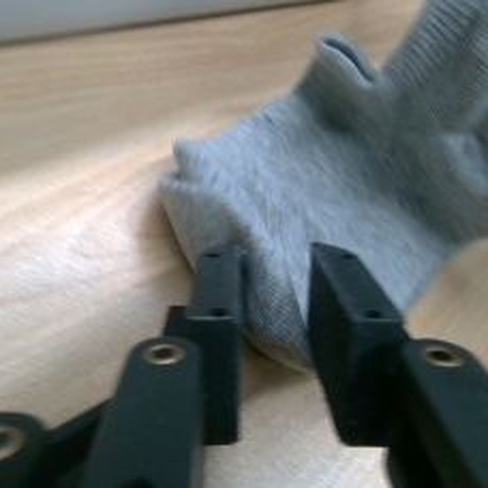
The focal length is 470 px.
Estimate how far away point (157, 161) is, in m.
0.136
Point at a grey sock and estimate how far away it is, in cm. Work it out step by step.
Location: (407, 157)
Edge pixels: (319, 42), (463, 245)
Apparent size = √((463 − 319)² + (245 − 42)²) = 249 px
Actual size ≈ 7.1 cm
Distance = focal length × actual size ÷ apparent size = 470 × 7.1 ÷ 249 = 13.4 cm
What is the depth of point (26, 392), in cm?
9.1
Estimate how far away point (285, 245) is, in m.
0.114
